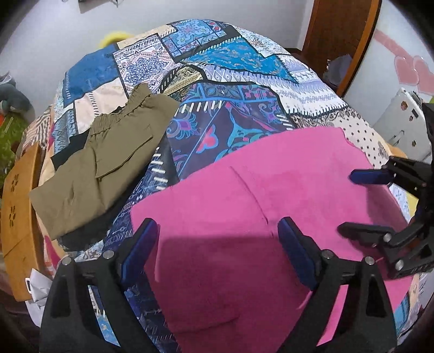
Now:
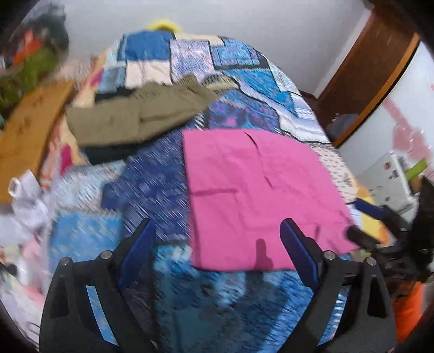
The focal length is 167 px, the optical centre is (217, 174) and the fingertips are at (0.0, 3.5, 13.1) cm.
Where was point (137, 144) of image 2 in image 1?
[105, 214]
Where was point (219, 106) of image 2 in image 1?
[179, 122]
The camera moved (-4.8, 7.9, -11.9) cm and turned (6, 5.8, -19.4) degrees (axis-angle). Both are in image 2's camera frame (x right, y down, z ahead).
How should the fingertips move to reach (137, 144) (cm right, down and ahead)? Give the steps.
In image 1: (105, 214)
Lens distortion: too large to triangulate
Depth by eye ≈ 30.3 cm
Right of the camera ≈ -16.0 cm
Down from the camera ≈ -6.0 cm
From the fingertips = (right, down, depth) - fingertips = (-16.0, -6.0, 30.3) - (0.0, 3.5, 13.1) = (-16.0, -9.5, 17.2) cm
If I closed now, would that point be between the fingertips? no
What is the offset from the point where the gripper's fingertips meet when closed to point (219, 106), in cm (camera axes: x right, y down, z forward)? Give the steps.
In image 1: (179, 122)
Lens distortion: small
With the camera's turn undone = (179, 122) rotated by (-6, -5.8, 19.4) degrees = (179, 127)
Disparity in x = 179 - 219 = -40 px
Pixels from centre = 179 - 217 = -38 px
Depth = (focal length · move right - pixels from centre · move ahead) / disparity = (167 · (-4.8) - (-38) · (-11.9)) / (-40) = (-801.6 - 452.2) / (-40) = -1253.8 / (-40) = 31.3 cm
Right of the camera ≈ 0.3 cm
Down from the camera ≈ -13.7 cm
From the fingertips = (right, down, depth) - fingertips = (0.3, -13.7, 31.3) - (0.0, 3.5, 13.1) = (0.3, -17.2, 18.2) cm
If I closed now, would that point be between the fingertips? no
